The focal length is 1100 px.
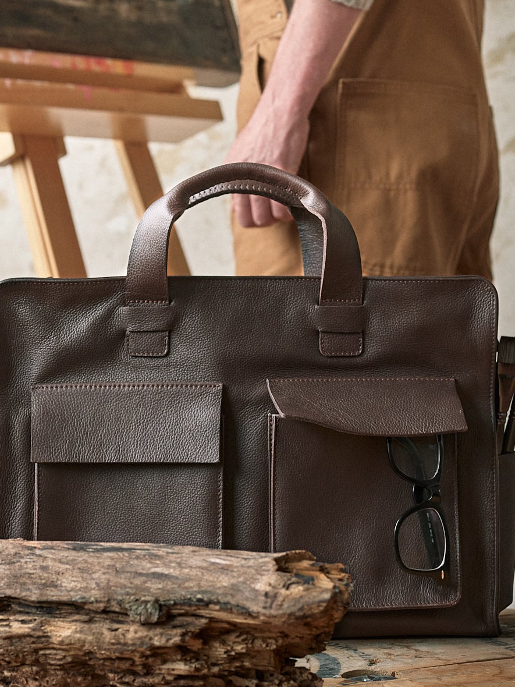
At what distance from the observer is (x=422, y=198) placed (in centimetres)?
121

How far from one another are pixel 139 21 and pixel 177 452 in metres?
0.85

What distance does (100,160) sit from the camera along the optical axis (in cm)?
237

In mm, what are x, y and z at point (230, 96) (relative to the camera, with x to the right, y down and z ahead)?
(-60, -554, 2467)

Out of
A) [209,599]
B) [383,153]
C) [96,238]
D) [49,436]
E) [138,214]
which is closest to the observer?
[209,599]

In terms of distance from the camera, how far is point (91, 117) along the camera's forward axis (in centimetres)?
146

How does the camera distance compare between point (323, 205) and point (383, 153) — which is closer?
point (323, 205)

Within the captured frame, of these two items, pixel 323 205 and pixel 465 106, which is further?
pixel 465 106

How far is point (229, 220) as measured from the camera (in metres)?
2.40

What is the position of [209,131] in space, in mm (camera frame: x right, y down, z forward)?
(-104, -457, 2368)

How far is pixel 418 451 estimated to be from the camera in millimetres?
887

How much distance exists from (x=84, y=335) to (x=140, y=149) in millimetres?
771

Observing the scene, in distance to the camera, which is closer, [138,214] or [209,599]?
[209,599]

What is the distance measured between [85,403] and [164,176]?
1.54m

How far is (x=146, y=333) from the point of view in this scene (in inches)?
35.3

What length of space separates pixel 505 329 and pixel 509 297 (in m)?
0.07

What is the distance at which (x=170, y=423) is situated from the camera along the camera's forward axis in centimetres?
87

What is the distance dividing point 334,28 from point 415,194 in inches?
7.8

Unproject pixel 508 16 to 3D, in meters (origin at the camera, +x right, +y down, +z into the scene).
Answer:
(0.52, -0.68, 2.30)

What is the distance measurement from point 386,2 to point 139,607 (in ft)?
2.69

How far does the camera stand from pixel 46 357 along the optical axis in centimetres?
90

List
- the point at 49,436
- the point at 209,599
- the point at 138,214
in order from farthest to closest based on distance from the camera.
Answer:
the point at 138,214, the point at 49,436, the point at 209,599

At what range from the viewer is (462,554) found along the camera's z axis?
900 millimetres
